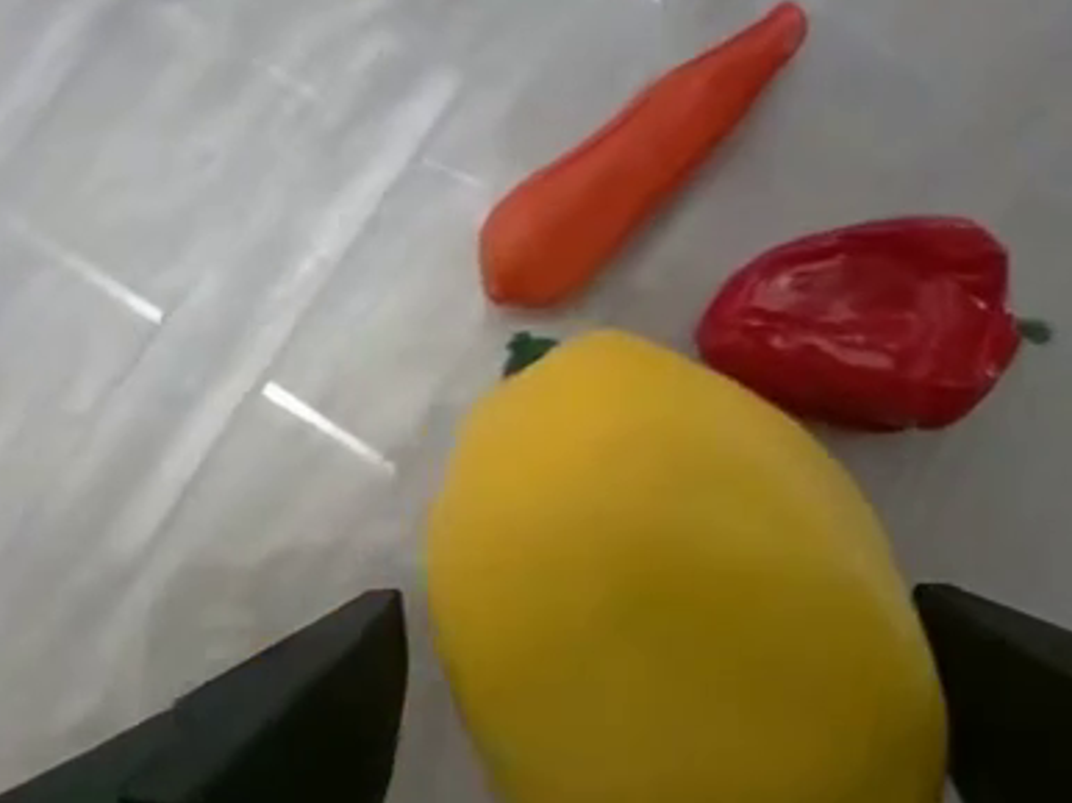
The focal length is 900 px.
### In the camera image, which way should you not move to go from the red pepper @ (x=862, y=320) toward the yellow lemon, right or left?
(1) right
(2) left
(1)

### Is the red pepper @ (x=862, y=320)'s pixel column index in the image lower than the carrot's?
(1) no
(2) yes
(1)

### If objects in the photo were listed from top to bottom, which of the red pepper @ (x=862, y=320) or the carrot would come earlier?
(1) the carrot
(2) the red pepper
(1)

